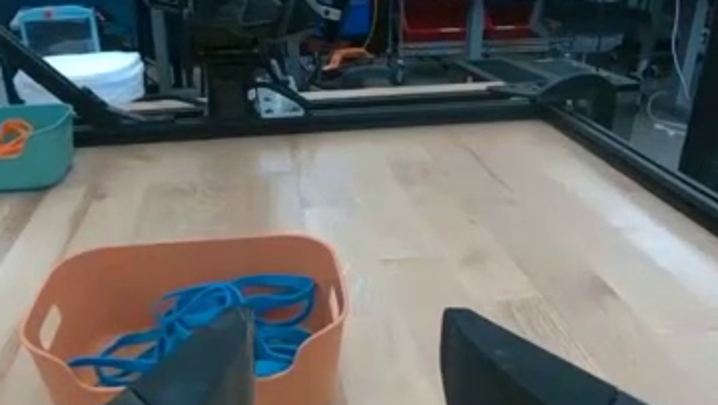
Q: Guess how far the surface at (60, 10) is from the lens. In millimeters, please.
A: 2942 mm.
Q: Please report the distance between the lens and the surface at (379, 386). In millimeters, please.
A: 344 mm.
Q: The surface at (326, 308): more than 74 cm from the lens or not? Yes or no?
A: No.
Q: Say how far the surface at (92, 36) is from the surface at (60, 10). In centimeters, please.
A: 19.2 cm.
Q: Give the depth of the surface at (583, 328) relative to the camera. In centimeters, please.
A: 39.6 cm.
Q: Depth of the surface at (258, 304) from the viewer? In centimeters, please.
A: 34.4 cm.
